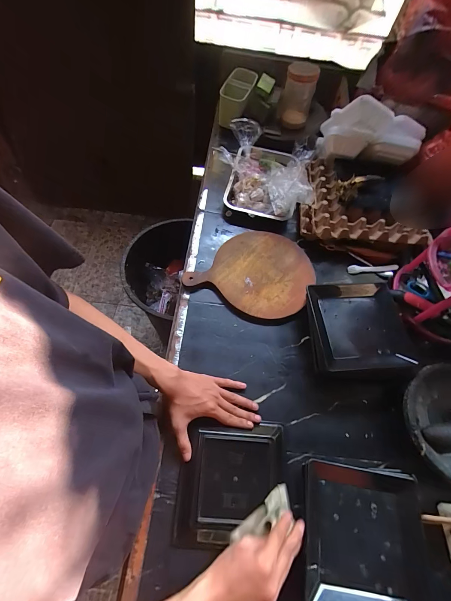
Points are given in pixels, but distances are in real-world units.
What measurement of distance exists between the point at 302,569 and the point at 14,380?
1.689 ft

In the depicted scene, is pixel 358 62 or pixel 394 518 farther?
pixel 358 62

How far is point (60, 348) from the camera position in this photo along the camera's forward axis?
265 millimetres

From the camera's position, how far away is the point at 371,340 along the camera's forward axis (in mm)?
596

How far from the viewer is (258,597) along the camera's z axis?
1.148ft

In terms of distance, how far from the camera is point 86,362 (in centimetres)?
30.5

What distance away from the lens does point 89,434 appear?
281 millimetres

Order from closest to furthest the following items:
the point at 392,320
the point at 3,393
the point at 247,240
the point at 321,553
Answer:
the point at 3,393
the point at 321,553
the point at 392,320
the point at 247,240

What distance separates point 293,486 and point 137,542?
277mm

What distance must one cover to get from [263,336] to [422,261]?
44.0 centimetres

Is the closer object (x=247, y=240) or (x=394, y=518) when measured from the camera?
(x=394, y=518)

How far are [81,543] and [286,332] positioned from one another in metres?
0.487

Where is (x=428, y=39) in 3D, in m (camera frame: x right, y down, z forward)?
(0.561, -0.722, 0.740)

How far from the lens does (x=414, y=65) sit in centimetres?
75.9

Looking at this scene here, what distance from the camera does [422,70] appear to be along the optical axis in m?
0.763

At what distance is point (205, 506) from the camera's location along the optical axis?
452 millimetres

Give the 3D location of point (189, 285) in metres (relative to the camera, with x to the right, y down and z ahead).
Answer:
(-0.088, -0.037, 0.652)

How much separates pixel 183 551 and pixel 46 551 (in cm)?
28.7

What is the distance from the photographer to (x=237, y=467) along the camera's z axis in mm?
479

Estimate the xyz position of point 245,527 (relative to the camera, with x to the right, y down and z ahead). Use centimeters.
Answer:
(3.1, 36.7, 43.2)

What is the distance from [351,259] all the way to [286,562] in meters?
0.652

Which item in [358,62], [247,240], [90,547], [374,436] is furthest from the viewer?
[358,62]

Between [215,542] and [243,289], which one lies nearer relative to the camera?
[215,542]
